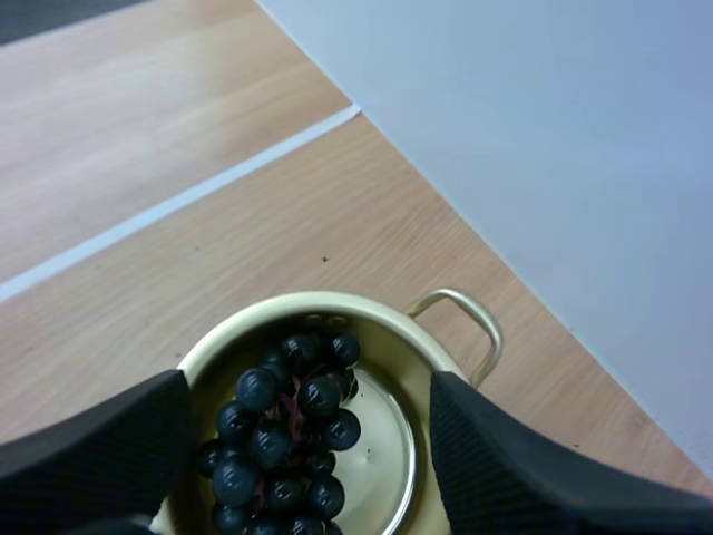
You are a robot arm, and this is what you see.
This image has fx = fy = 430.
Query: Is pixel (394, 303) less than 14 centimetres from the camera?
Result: No
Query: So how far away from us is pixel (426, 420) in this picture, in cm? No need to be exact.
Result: 27 centimetres
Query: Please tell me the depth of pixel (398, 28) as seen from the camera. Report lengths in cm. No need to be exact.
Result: 30 centimetres
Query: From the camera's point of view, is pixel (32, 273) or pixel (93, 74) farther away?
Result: Pixel (93, 74)
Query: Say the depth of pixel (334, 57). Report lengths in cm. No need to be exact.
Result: 38 centimetres
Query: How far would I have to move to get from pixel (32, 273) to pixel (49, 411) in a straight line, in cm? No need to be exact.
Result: 10 centimetres
